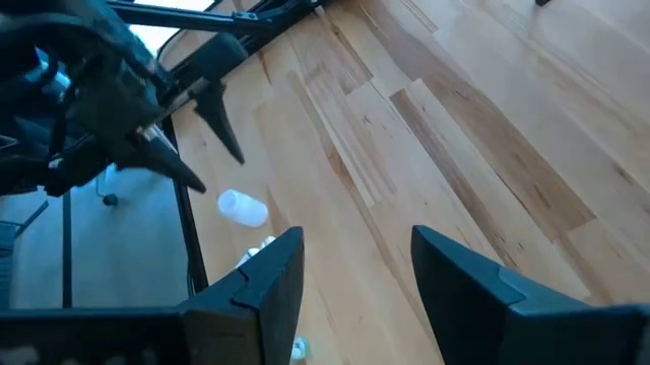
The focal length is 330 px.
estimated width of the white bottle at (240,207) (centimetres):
3.2
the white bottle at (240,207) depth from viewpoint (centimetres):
36.8
